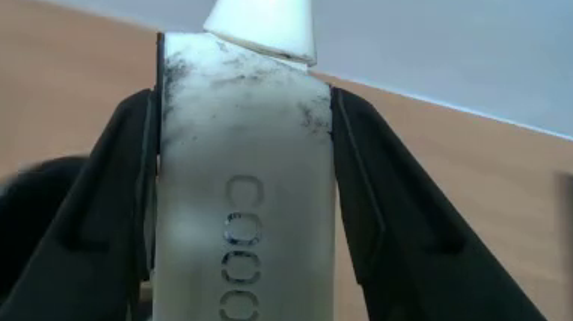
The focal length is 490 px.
Query: Depth ordering question: the holder at column 8, row 260 in front of the knife at column 246, row 148 relative to the camera? (Y/N)
Result: N
Query: Depth ordering question: the spot at pixel column 216, row 161 in front of the spot at pixel column 413, row 262 relative to the camera? (Y/N)
Result: N
Query: Depth ordering question: the spot at pixel column 210, row 317 in front of the spot at pixel column 3, row 63 relative to the camera? (Y/N)
Result: Y
